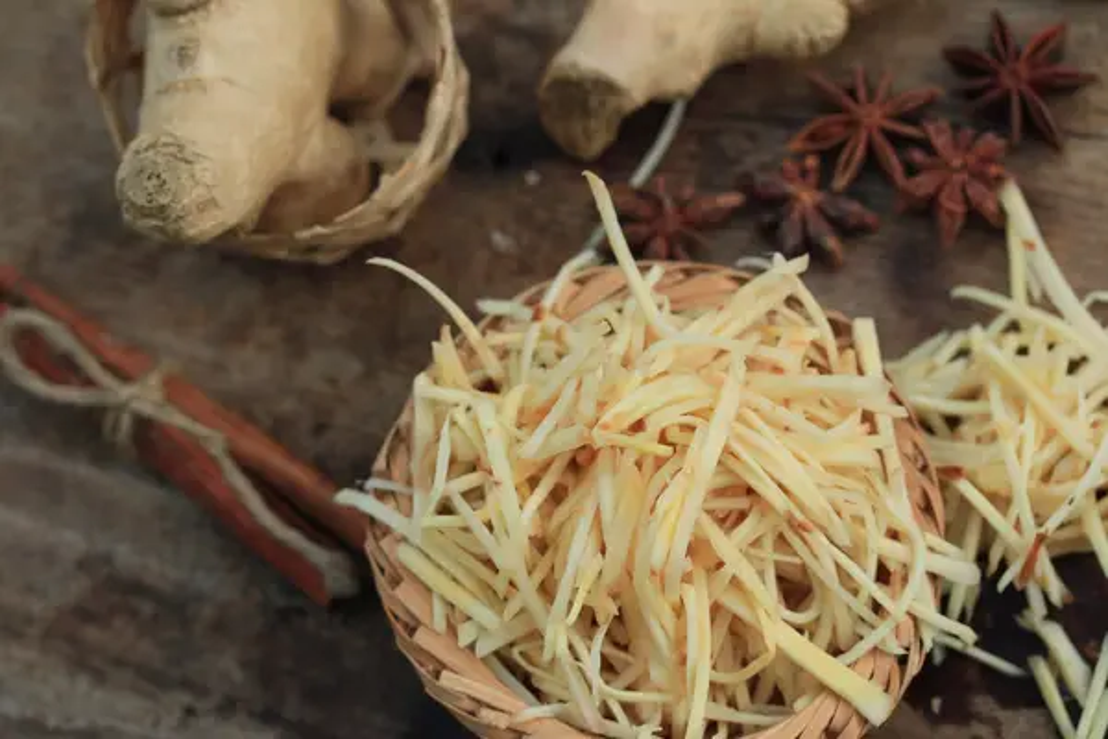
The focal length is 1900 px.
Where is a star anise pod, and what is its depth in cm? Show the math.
Location: (1018, 76)
Opposite edges: (948, 47), (1075, 89)
Apparent span = √((1075 − 948)² + (89 − 47)²) = 134 px
Actual span ≈ 2.7 cm
Distance = focal length × actual span / apparent span = 1900 × 2.7 / 134 = 38.3 cm
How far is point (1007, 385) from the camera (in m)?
0.344
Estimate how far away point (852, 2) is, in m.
0.390
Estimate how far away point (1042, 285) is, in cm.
36.5
